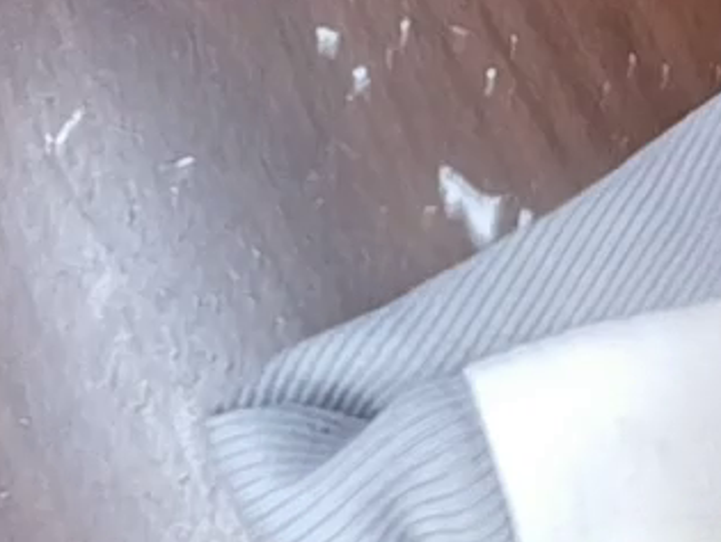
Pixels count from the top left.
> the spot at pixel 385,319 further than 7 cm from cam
yep
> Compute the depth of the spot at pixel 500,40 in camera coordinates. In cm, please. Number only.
11.0
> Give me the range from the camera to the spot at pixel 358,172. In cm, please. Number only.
11.0
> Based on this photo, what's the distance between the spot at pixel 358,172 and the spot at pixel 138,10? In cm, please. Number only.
4.6
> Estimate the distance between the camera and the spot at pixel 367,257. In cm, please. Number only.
10.9
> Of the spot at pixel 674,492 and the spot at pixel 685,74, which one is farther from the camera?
spot at pixel 685,74
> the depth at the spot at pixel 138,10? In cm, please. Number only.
11.8
